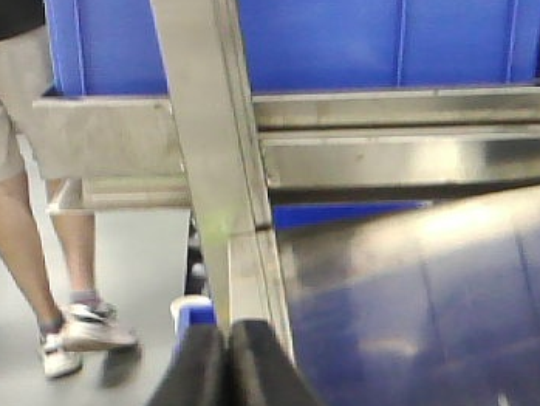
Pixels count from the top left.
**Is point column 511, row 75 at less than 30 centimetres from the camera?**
No.

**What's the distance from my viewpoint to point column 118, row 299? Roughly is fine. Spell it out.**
Two hundred thirty-four centimetres.

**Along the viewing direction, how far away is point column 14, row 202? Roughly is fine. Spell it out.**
One hundred eighty-six centimetres.

